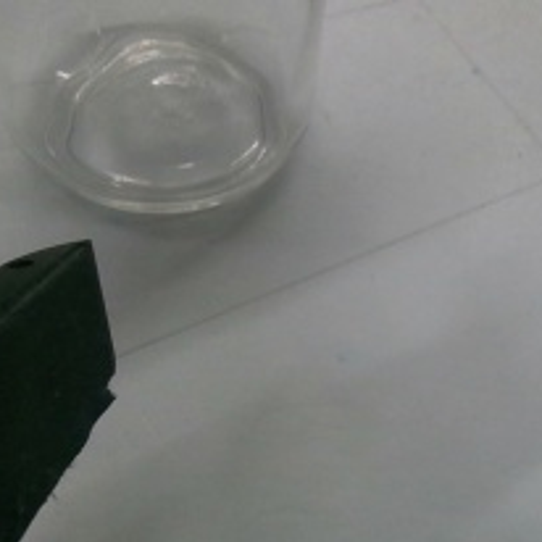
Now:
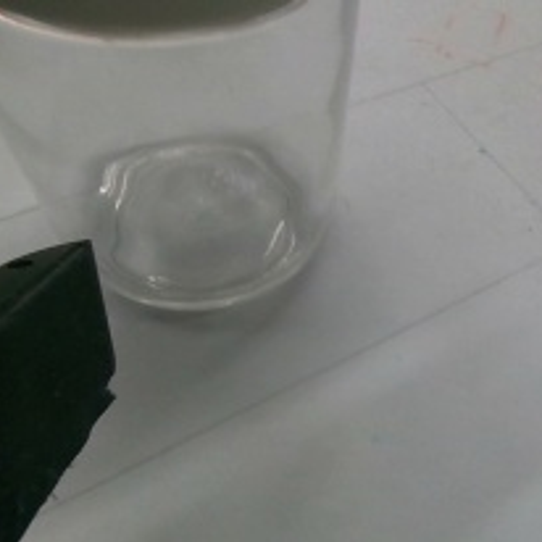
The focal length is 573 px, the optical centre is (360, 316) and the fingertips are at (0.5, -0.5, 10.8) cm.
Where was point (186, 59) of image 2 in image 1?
out of view
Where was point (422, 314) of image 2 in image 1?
[399, 234]
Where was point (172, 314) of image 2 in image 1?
[130, 217]
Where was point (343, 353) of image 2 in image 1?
[312, 269]
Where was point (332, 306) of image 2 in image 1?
[302, 219]
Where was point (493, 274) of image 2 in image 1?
[478, 198]
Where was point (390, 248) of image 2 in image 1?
[369, 163]
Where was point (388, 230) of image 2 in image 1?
[367, 144]
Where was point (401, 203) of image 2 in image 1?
[383, 118]
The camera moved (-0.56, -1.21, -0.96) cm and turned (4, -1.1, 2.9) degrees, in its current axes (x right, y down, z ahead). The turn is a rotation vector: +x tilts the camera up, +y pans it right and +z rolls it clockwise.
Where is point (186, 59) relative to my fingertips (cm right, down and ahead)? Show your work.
Same point in image 1: out of view, so can't triangulate
Estimated depth ≈ 13.7 cm
Right of the camera = (x − centre x) × depth / focal length = (186 − 360) × 13.7 / 573 = -4.2 cm
Down from the camera = (y − centre y) × depth / focal length = (59 − 316) × 13.7 / 573 = -6.1 cm
From the fingertips = (right, down, depth) − fingertips = (-4.2, -6.1, 13.7) − (0.5, -0.5, 10.8) = (-4.7, -5.6, 2.9) cm
Is that point where the fingertips would close? no
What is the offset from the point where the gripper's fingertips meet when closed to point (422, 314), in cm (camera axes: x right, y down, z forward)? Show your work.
Same point in image 1: (399, 234)
Lens distortion: small
Without the rotation = (399, 234) rotated by (-4, 1.1, -2.9) degrees = (407, 272)
Disparity in y = 272 − 314 = -42 px
Pixels from centre = 272 − 316 = -44 px
Depth = (focal length × move down − pixels from centre × move ahead) / disparity = (573 × (-1.21) − (-44) × (-0.96)) / (-42) = (-693.33 − 42.24) / (-42) = -735.57 / (-42) = 17.5 cm
Right of the camera = (x − centre x) × depth / focal length = (422 − 360) × 17.5 / 573 = 1.9 cm
Down from the camera = (y − centre y) × depth / focal length = (314 − 316) × 17.5 / 573 = -0.1 cm
From the fingertips = (right, down, depth) − fingertips = (1.9, -0.1, 17.5) − (0.5, -0.5, 10.8) = (1.4, 0.4, 6.7) cm
Is that point where the fingertips would close? no
